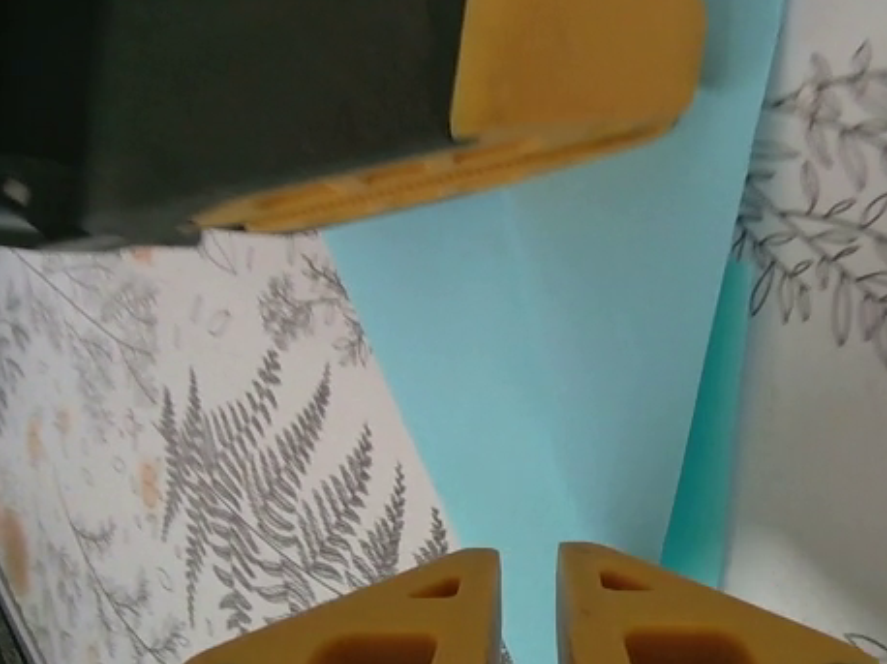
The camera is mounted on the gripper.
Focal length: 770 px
Which ways, and how much each, should the gripper shift so its fingertips land on the light cyan-blue paper @ (537,312)? In meters, please. Return JSON. Use signs: + is right and up and forward. Answer: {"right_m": 0.00, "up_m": 0.01, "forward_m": 0.05}
